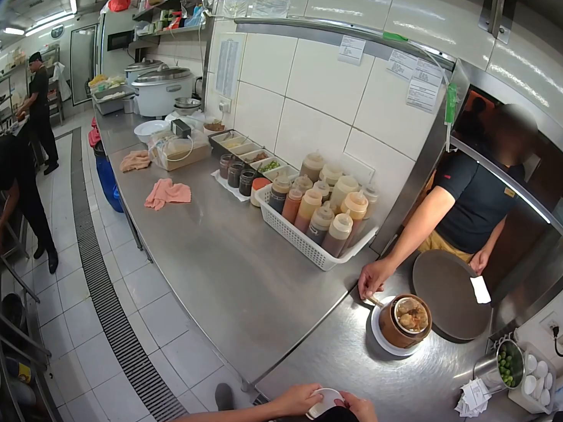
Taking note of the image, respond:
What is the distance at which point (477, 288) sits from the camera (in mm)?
665

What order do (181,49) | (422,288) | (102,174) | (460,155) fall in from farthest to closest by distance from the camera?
(181,49)
(102,174)
(422,288)
(460,155)

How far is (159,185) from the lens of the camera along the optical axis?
31.57 inches

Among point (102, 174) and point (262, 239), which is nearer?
point (262, 239)

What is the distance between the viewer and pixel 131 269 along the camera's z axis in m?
1.434

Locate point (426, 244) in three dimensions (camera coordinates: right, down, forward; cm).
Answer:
(62.6, 14.7, 88.1)

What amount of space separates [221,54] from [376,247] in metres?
1.144

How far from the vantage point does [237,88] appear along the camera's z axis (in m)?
1.010

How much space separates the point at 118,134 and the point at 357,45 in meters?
2.834

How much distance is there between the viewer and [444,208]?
2.200 ft

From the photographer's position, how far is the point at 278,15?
67.4 centimetres

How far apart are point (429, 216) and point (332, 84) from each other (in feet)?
1.747

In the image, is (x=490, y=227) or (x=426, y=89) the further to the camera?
(x=490, y=227)

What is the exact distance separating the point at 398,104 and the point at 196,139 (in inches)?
33.26

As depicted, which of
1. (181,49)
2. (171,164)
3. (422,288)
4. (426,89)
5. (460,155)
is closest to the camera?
(426,89)

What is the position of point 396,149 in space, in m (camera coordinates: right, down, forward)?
(0.326, -0.178, 0.604)

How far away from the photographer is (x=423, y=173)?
563 millimetres

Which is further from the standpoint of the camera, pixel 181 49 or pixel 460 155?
pixel 181 49

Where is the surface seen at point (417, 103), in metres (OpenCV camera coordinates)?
(0.354, -0.289, 0.504)

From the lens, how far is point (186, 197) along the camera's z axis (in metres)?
0.817

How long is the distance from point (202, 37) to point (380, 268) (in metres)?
1.447

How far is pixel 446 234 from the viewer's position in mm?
801

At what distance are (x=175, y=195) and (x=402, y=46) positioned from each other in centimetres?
87.2
